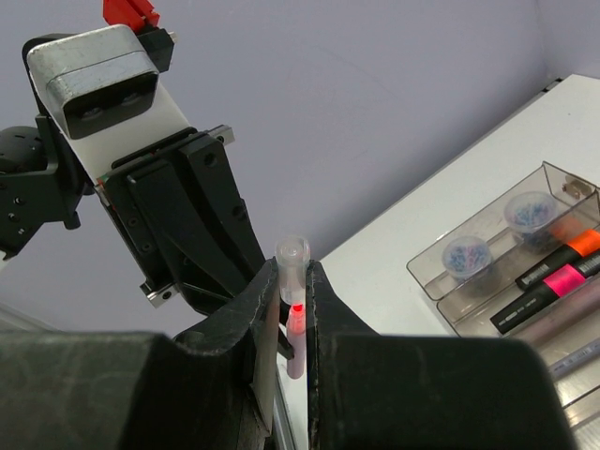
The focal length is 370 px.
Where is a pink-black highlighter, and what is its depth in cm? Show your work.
Pixel: (569, 277)
Edge pixels: (542, 281), (555, 301)
Span in the image = √((555 - 542)² + (301 - 281)²) = 24 px
Real span ≈ 2.5 cm
Distance from the camera = focal length × real span / span in the image = 370 × 2.5 / 24 = 38.5 cm
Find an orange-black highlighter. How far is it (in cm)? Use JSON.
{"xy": [586, 243], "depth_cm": 42.7}
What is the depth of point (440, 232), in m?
0.58
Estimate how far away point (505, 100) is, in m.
0.69
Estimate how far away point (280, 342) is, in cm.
19.5
